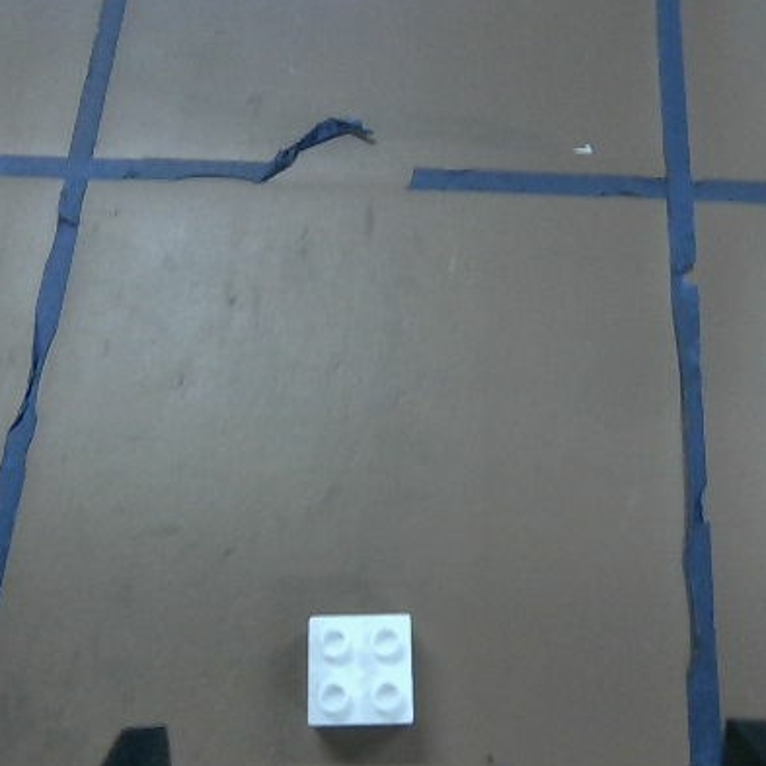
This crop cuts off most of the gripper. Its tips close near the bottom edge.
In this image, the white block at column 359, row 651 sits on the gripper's left.
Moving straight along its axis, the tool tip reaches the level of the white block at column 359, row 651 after 11.1 centimetres.
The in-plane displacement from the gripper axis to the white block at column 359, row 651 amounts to 1.7 centimetres left and 2.5 centimetres down.
